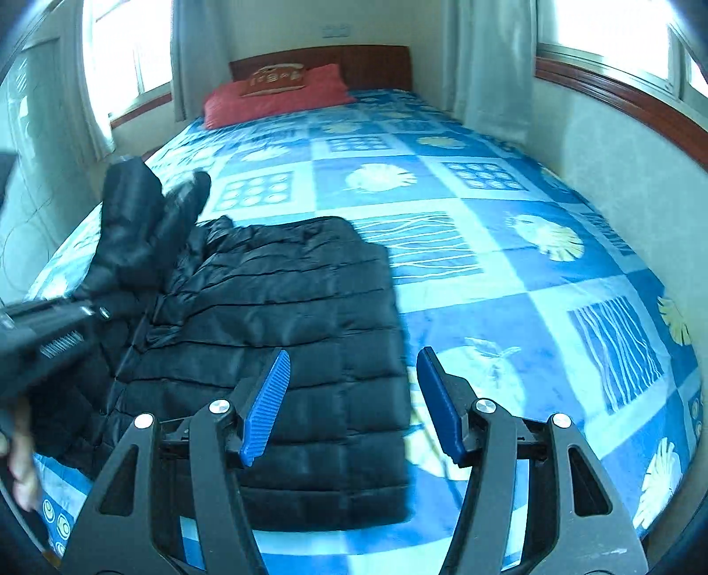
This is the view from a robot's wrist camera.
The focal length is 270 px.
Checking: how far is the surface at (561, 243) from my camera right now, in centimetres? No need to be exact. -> Approximately 34 centimetres.
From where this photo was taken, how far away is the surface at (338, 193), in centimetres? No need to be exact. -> I'd say 46 centimetres.
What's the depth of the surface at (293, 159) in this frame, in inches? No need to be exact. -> About 24 inches from the camera.
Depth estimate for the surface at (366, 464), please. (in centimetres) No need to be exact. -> I'd say 16 centimetres.
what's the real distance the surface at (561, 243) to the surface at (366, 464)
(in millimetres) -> My estimate is 415 millimetres.
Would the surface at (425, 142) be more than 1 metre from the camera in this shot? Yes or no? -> No
